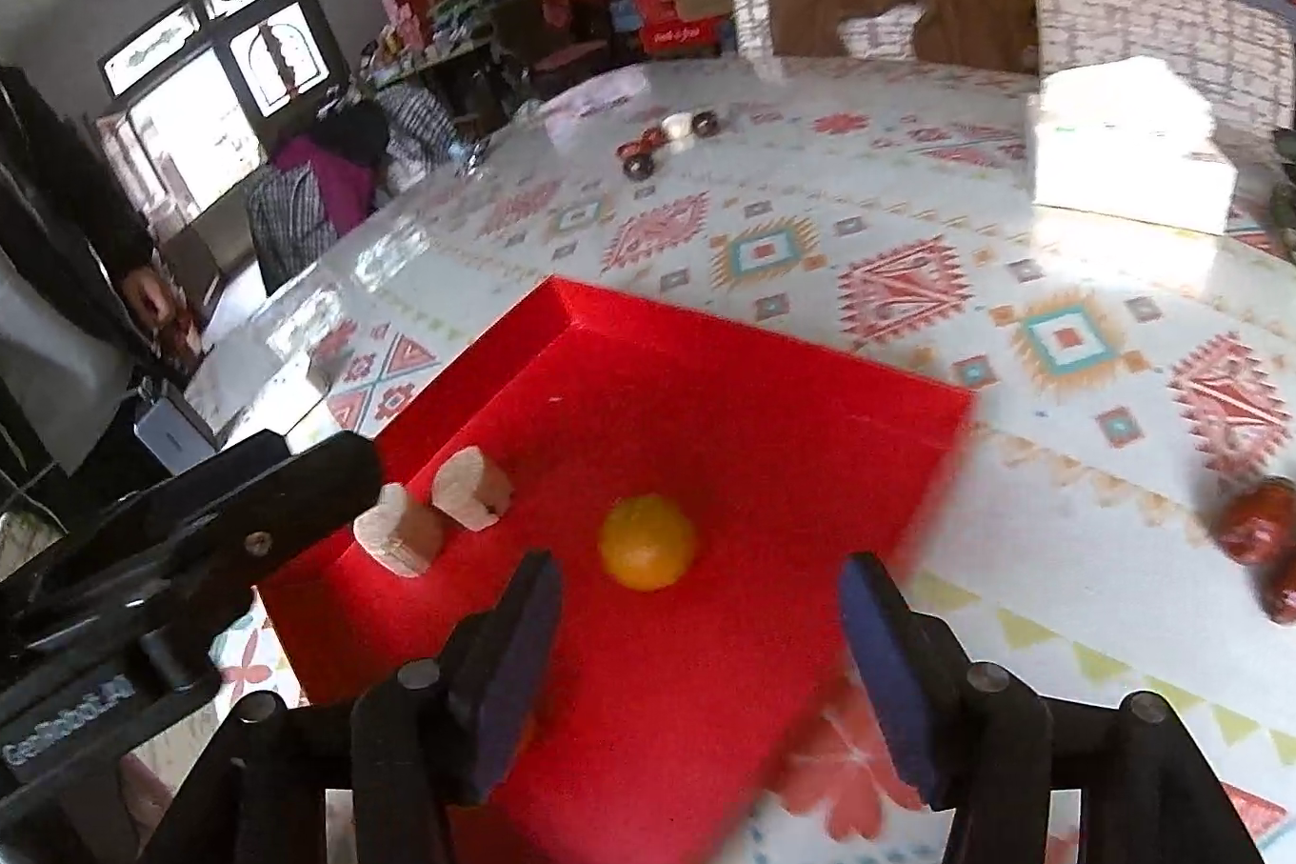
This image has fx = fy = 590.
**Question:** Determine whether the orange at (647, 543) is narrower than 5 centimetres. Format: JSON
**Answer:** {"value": true}

